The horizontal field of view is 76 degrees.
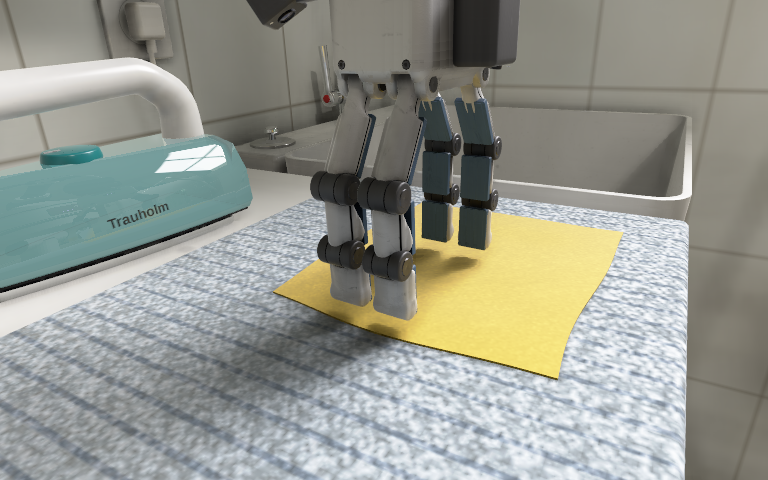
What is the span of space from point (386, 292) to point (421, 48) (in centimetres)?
11.3

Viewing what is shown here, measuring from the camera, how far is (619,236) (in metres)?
0.362

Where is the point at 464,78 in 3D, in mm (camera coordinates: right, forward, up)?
(42, 257, 84)

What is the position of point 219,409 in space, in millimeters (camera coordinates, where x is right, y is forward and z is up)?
(-68, 206, -71)

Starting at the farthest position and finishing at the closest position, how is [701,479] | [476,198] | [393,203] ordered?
[701,479]
[476,198]
[393,203]

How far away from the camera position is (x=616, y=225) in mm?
387

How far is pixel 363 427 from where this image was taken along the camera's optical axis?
0.638 ft

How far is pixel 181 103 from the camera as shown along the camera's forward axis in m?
0.438

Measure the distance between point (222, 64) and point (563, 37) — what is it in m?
0.659

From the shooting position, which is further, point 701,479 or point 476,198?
point 701,479

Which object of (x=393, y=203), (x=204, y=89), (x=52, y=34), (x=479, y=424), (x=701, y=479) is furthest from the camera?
(x=701, y=479)

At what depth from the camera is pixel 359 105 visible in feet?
0.778

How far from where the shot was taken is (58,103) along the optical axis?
354 millimetres

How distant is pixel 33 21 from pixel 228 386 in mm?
488

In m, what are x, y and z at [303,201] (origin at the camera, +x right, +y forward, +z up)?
(-0.076, 0.470, 0.036)

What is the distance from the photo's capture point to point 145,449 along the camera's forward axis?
0.187m

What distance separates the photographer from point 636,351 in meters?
0.235

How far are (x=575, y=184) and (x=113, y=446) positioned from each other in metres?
0.983

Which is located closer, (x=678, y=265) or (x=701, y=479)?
(x=678, y=265)

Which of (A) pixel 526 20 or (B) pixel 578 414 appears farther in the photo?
(A) pixel 526 20

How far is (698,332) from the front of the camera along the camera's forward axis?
1039mm

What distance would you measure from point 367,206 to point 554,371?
11.2cm

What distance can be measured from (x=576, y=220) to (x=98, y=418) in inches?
13.68
